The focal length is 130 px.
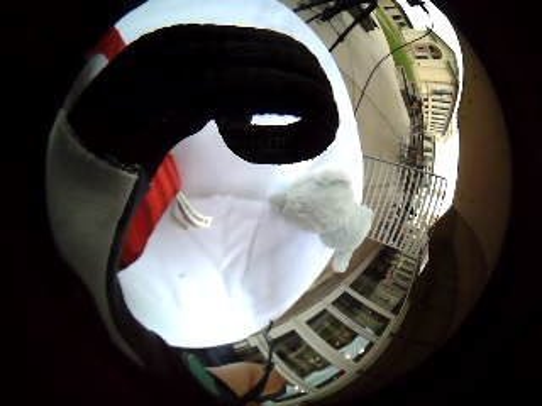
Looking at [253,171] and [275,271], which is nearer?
[253,171]

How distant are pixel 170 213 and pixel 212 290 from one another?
12.7cm

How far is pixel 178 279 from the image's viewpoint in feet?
0.392

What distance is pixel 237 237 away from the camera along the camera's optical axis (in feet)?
0.490

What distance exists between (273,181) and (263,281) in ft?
0.552

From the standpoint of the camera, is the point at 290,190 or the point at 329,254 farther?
the point at 329,254

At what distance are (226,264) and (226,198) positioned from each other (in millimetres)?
90

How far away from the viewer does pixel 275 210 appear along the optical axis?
16.7cm

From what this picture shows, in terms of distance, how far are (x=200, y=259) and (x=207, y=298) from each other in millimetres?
83

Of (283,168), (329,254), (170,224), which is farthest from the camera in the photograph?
(329,254)

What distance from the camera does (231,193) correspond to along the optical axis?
0.133 meters

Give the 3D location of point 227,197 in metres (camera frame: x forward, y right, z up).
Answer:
(0.132, -0.051, -0.002)

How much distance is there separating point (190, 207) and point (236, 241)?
0.223 feet

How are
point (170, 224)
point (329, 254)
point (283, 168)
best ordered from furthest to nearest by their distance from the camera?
1. point (329, 254)
2. point (283, 168)
3. point (170, 224)

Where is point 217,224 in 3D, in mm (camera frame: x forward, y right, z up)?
(133, -64, -32)

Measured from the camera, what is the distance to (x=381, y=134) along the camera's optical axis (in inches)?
89.70

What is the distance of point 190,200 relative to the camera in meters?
0.114

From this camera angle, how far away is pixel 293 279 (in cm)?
23.2

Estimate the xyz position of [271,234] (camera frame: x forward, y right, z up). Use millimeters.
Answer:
(173, -5, -54)

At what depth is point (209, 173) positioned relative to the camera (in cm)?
11.7

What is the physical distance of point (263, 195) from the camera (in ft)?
0.500

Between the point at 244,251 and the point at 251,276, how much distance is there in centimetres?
5.4

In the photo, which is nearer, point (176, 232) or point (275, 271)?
point (176, 232)
